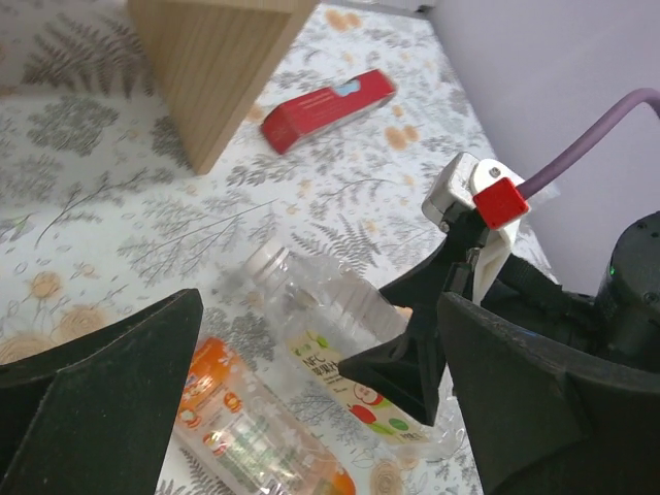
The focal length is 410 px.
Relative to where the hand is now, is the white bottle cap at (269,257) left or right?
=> left
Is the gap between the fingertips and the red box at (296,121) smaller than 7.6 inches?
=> no
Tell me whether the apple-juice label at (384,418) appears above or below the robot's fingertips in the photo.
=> below
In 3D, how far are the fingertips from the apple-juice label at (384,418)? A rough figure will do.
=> 22 centimeters
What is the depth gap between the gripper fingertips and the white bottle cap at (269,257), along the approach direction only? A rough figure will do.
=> 15 centimeters
